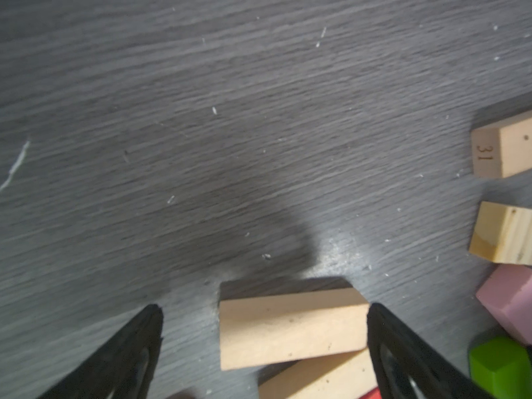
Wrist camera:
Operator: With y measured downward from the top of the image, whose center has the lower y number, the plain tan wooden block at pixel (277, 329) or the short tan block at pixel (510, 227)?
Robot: the short tan block
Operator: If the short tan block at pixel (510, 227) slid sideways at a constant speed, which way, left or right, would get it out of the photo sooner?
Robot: right
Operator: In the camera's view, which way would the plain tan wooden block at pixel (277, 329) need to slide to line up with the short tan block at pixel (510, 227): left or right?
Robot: right
